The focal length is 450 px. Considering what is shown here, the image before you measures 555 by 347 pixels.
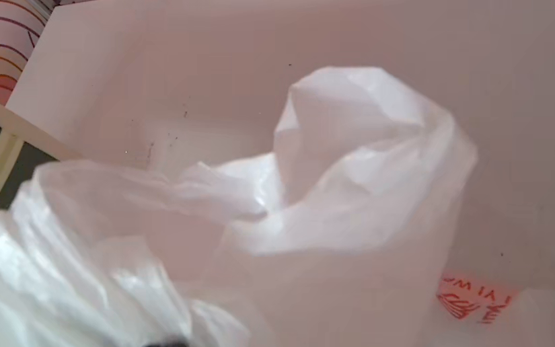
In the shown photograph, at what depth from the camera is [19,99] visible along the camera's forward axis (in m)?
0.568

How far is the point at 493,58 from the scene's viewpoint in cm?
34.6

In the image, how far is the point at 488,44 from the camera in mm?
351

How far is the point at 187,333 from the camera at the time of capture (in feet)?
0.268

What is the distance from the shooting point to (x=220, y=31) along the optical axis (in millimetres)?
461

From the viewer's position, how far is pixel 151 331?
0.271ft

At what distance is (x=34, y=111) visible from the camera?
54.1cm
